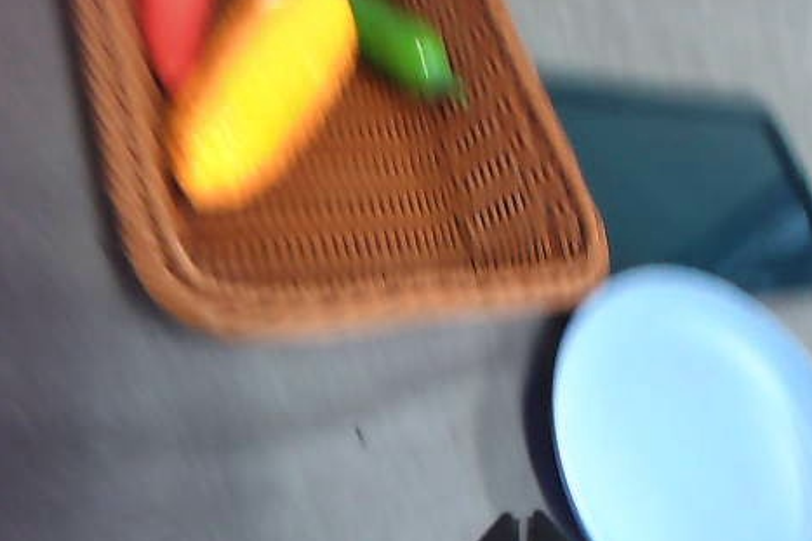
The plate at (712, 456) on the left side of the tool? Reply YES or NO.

NO

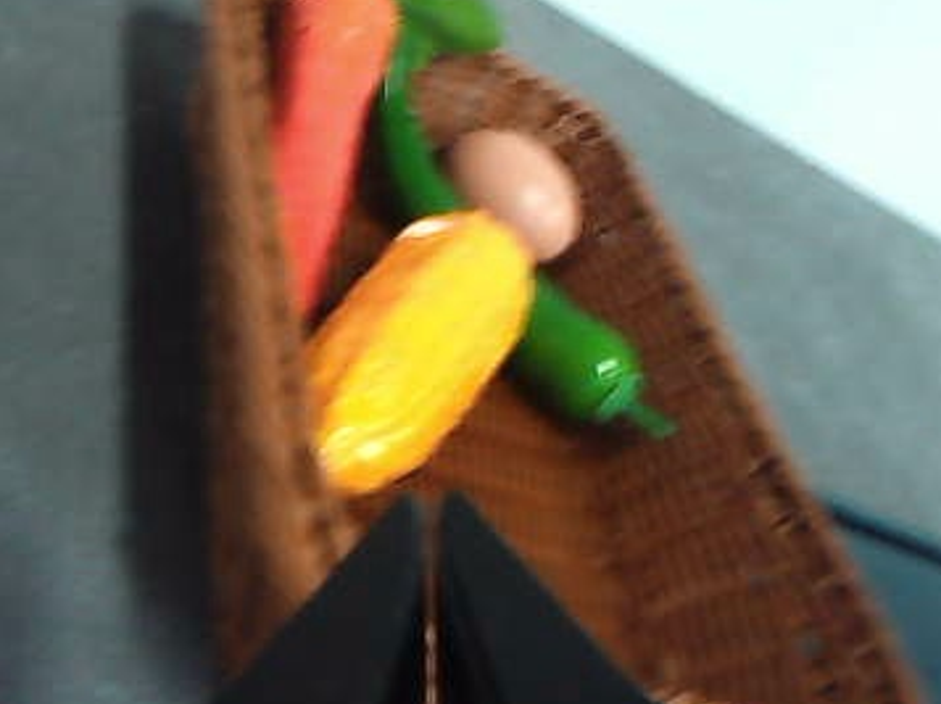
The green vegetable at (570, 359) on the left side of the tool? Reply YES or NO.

NO

